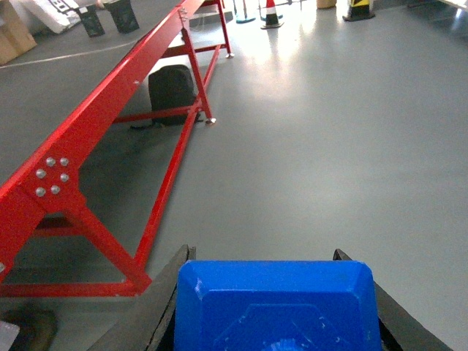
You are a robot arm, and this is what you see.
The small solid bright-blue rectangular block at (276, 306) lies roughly 3.9 cm from the fingertips.
